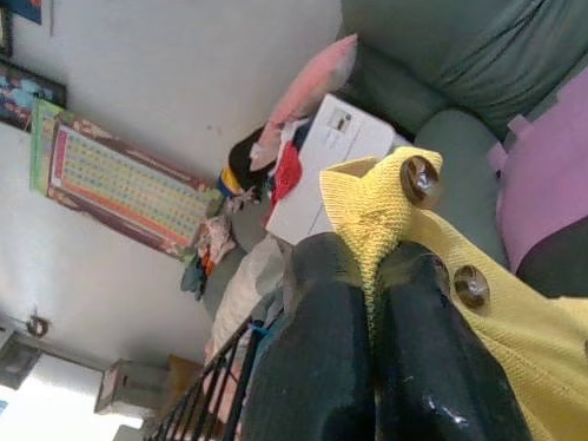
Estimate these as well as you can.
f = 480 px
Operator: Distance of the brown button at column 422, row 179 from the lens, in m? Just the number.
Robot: 0.091
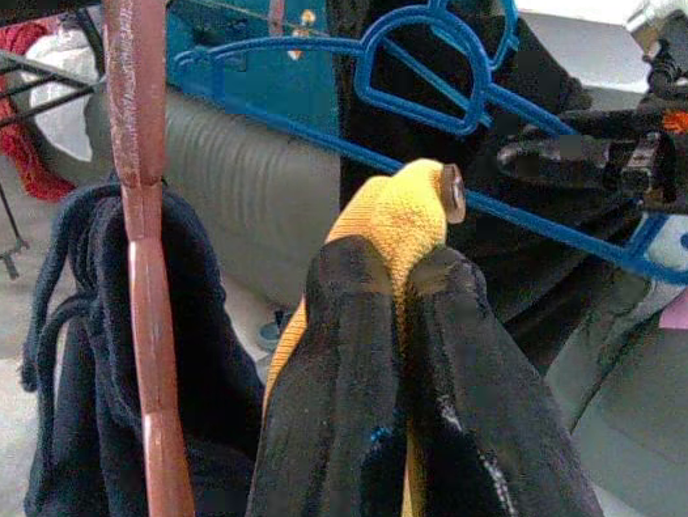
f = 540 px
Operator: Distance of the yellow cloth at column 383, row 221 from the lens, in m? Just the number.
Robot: 0.095
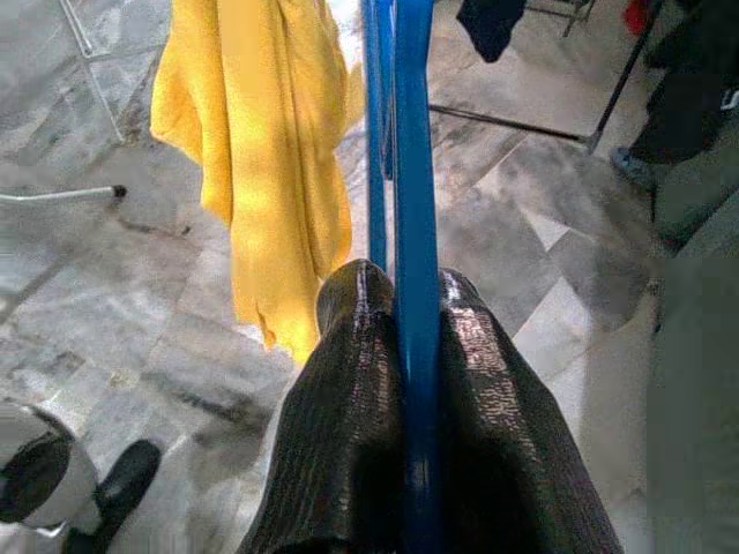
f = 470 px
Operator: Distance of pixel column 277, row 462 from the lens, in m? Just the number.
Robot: 0.057
